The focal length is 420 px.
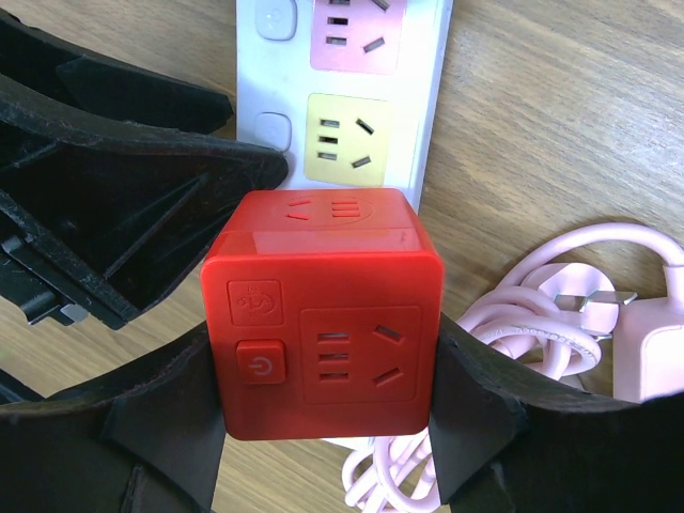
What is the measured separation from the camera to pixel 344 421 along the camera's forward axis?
0.384ft

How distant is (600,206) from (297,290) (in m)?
0.14

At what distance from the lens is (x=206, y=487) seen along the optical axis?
0.11m

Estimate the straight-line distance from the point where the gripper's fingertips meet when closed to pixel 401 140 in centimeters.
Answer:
7.0

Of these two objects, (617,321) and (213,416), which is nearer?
(213,416)

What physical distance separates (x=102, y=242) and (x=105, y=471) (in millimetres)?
87

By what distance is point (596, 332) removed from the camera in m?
0.16

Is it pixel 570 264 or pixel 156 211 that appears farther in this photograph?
pixel 570 264

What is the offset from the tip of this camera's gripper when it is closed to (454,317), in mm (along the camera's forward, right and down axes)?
(61, 60, 10)

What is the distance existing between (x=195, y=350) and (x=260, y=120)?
10.4 cm

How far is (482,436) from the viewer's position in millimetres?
81

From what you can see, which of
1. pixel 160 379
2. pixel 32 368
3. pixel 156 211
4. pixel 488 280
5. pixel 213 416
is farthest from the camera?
pixel 32 368

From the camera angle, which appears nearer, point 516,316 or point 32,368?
point 516,316

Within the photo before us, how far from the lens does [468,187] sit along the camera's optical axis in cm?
18.6

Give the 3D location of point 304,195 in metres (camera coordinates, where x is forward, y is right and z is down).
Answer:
(0.145, -0.014, -0.022)

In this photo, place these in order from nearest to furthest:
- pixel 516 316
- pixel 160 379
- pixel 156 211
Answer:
1. pixel 160 379
2. pixel 156 211
3. pixel 516 316

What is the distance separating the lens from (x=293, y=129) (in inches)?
6.65

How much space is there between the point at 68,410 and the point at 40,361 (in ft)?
1.12

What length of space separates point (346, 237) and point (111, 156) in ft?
0.23

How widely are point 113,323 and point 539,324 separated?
0.15 meters

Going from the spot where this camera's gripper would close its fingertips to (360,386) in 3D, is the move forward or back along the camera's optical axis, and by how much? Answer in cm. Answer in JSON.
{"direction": "back", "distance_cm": 3.6}

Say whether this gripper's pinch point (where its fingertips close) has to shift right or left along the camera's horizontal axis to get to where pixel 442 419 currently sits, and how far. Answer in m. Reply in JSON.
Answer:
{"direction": "right", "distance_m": 0.032}

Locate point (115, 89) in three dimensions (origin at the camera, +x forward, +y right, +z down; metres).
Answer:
(0.166, -0.091, -0.068)

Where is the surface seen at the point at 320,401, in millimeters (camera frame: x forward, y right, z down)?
(114, -7, 38)

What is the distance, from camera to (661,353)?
6.11 inches

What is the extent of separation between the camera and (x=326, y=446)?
0.27m

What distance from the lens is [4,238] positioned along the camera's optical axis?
10.6cm
